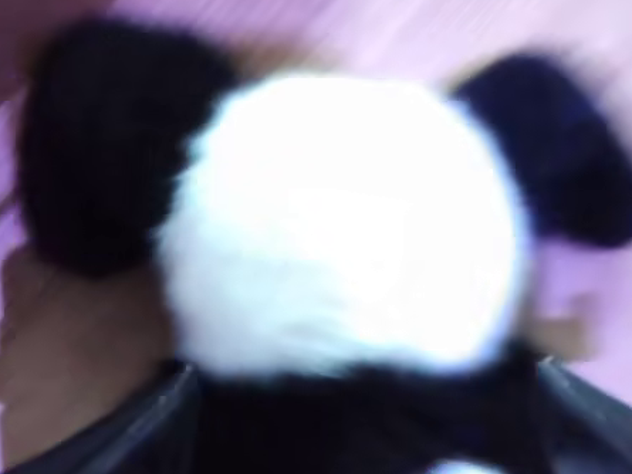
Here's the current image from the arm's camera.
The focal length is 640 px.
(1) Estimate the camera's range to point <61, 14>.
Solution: About 18.6cm from the camera.
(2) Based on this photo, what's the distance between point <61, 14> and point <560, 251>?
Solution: About 16.2cm.
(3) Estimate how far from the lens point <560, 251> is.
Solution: Approximately 19.8cm.
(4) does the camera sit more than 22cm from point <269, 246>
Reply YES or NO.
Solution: NO.
